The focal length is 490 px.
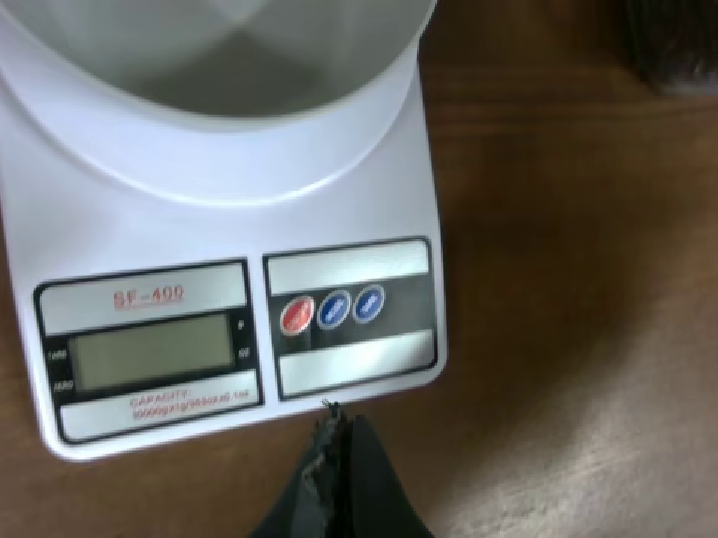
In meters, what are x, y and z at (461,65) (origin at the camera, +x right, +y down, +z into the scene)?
(0.049, -0.098, 0.232)

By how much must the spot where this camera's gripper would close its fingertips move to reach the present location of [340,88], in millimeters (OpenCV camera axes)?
(-3, -83, 38)

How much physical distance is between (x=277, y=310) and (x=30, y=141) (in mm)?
97

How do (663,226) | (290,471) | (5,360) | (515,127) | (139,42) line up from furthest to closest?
(663,226) → (515,127) → (290,471) → (5,360) → (139,42)

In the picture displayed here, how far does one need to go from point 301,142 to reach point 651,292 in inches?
8.42

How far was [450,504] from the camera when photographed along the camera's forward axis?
8.71 inches

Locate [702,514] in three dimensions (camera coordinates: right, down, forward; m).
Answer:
(0.193, 0.138, 0.272)

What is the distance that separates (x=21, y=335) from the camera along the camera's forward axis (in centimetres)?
15.3

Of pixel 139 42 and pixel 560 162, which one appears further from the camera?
pixel 560 162

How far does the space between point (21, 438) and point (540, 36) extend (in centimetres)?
28.9

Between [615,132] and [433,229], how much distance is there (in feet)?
0.451

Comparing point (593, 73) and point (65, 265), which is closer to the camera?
point (65, 265)

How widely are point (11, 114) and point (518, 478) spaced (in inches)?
9.98

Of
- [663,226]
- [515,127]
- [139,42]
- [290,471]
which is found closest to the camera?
[139,42]

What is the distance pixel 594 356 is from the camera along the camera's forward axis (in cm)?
25.1

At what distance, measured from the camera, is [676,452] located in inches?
10.53

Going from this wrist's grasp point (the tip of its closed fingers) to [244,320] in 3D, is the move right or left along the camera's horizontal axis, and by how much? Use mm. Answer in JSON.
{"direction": "left", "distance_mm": 40}

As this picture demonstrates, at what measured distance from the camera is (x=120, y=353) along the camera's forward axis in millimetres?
163

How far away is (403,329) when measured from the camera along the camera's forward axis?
19.8cm

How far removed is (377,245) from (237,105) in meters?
0.074

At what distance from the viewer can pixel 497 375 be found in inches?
9.11

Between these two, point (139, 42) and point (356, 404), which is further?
point (356, 404)

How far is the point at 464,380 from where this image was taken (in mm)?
226

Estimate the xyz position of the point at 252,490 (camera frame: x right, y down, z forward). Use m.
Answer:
(-0.043, 0.089, 0.193)

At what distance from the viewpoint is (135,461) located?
0.179 meters

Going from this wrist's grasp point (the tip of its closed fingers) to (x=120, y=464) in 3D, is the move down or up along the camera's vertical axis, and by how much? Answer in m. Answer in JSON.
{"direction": "down", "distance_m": 0.038}

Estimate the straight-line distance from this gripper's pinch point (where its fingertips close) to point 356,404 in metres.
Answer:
0.115
